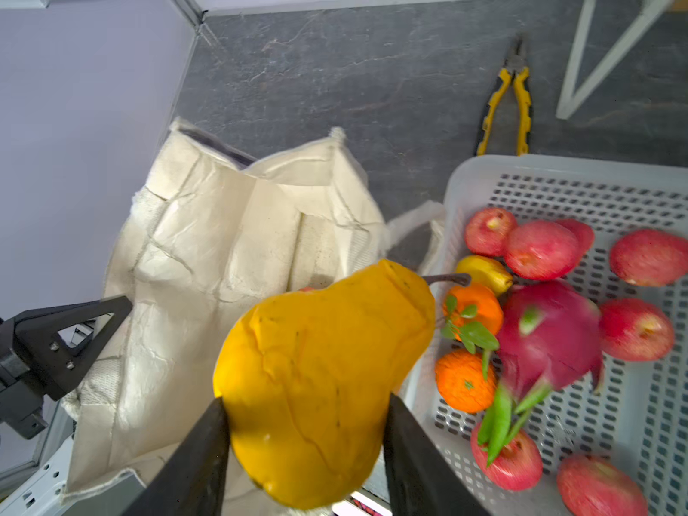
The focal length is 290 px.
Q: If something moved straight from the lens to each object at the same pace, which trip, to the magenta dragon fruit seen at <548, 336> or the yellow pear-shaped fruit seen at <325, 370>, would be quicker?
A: the yellow pear-shaped fruit
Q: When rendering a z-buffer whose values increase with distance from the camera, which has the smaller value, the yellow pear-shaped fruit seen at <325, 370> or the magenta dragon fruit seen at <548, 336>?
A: the yellow pear-shaped fruit
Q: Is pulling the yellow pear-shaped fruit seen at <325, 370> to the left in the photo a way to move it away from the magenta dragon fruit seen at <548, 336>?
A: yes
